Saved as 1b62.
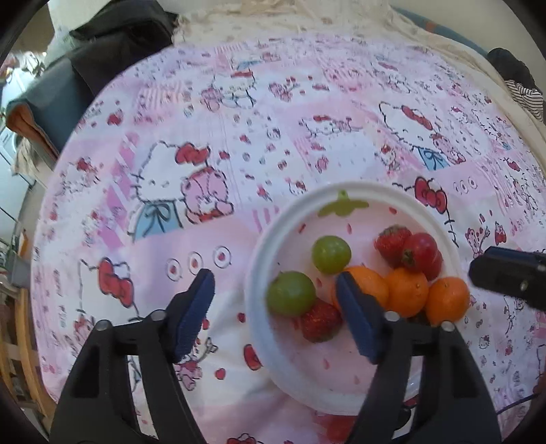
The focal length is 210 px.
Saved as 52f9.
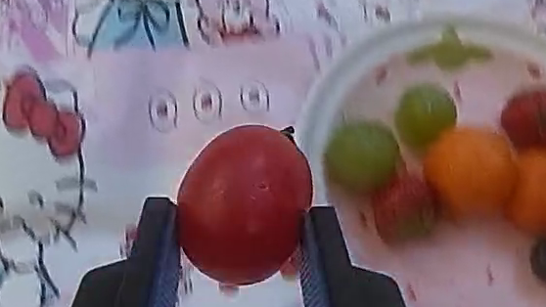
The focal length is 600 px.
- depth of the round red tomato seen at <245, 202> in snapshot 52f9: 11.6 cm.
